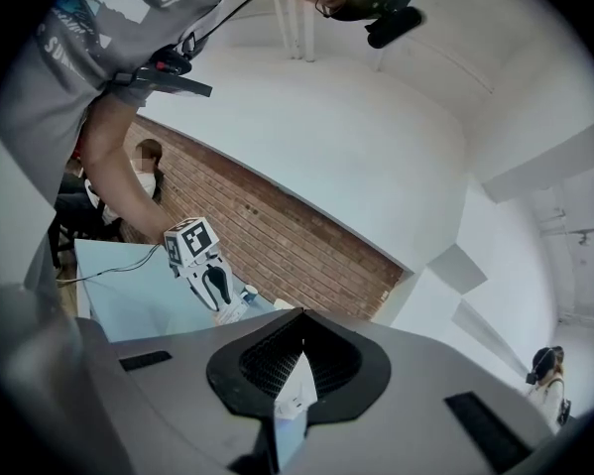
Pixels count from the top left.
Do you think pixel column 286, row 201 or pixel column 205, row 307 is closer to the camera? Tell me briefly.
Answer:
pixel column 205, row 307
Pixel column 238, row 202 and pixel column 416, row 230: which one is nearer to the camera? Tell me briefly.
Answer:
Pixel column 416, row 230 is nearer.
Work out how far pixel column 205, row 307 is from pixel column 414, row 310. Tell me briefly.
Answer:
Just about 104cm.
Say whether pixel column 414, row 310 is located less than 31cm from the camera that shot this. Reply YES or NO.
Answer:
NO
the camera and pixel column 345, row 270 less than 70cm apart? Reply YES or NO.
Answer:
NO
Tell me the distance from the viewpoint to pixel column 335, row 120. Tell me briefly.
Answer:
Its depth is about 86cm.
